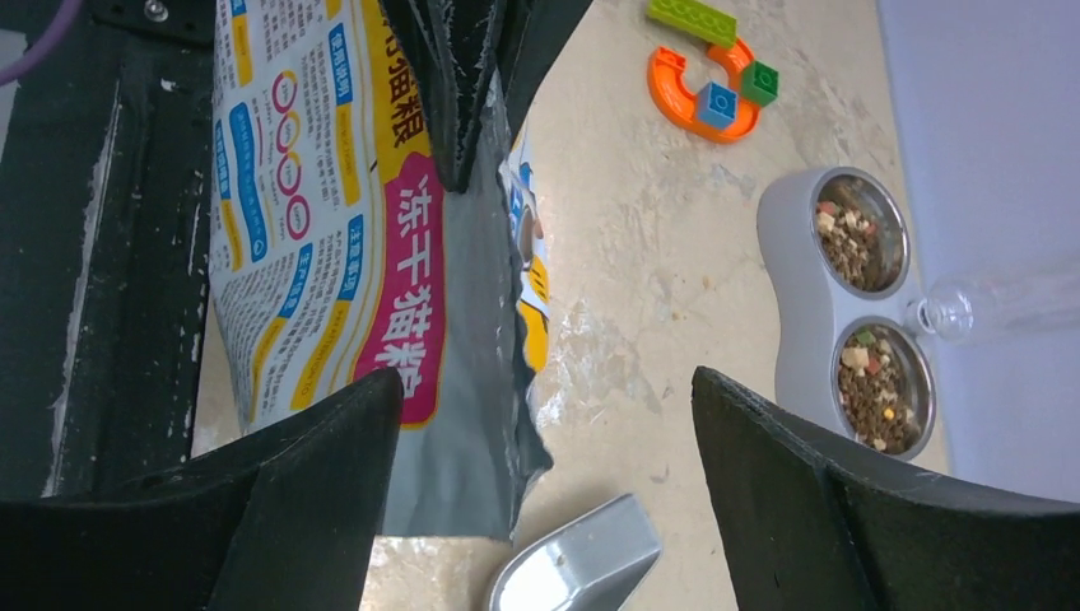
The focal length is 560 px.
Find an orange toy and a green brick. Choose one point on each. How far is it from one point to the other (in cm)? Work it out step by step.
Orange toy: pixel (673, 98), depth ≈ 52.3 cm
Green brick: pixel (759, 83), depth ≈ 53.7 cm
Difference across the image ≈ 9.1 cm
Depth difference = 53.7 − 52.3 = 1.4 cm
Straight-line distance = √(difference across the image² + depth difference²) = √(9.1² + 1.4²) = 9.2 cm
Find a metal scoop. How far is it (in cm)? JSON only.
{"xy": [578, 572], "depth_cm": 40.8}
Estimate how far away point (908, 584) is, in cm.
6.0
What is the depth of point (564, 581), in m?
0.406
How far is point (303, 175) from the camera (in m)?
0.214
